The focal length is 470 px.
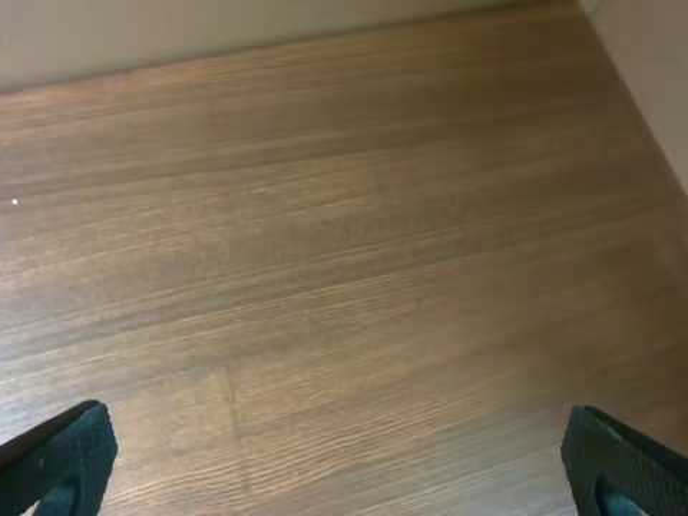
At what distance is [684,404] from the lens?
40.9 cm

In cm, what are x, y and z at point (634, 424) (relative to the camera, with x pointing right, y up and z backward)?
(24.8, -14.3, -39.7)

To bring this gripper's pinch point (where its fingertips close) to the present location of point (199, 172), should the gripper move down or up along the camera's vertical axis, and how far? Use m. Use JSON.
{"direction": "up", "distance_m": 0.110}

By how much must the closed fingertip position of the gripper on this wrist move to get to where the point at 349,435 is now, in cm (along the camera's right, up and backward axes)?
(0.5, -10.3, -26.6)

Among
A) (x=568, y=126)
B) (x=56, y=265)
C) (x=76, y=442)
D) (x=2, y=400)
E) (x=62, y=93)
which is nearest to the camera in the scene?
(x=76, y=442)

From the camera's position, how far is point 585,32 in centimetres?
52.7

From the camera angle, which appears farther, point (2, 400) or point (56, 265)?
point (56, 265)

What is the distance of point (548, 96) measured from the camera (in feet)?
1.608

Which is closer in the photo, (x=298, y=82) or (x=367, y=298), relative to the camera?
(x=367, y=298)

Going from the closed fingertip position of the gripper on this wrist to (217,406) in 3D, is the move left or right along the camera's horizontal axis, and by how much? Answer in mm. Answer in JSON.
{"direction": "left", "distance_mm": 96}

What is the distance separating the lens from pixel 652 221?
0.462 metres

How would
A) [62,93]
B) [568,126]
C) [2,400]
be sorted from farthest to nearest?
[568,126] > [62,93] > [2,400]

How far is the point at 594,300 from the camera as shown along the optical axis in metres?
0.426

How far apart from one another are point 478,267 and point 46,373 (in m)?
0.360

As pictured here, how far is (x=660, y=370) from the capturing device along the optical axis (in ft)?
1.361

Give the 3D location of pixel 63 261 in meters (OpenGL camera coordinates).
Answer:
(-0.225, -0.003, -0.368)

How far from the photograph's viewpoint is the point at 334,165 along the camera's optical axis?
0.429 meters

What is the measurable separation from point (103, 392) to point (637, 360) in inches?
17.60

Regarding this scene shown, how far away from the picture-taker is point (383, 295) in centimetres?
39.9

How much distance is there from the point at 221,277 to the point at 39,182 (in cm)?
17.3

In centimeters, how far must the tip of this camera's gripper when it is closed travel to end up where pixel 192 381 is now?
29.2

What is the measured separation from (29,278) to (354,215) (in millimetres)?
269

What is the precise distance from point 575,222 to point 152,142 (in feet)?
1.316

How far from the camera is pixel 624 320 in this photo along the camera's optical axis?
42.5 cm

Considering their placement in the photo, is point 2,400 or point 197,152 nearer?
point 2,400

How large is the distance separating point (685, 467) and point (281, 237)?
0.353 m

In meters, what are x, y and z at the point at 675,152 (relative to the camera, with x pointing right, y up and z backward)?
(0.342, 0.109, -0.478)
